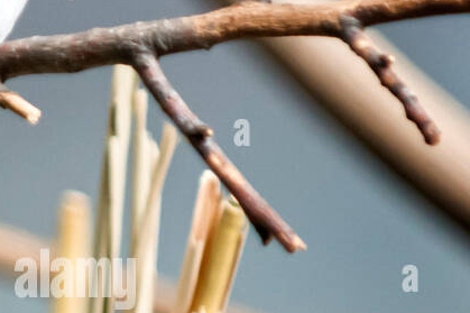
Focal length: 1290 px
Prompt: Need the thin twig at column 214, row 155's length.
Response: 0.058 meters

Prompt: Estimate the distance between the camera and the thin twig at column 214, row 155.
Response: 0.303 meters

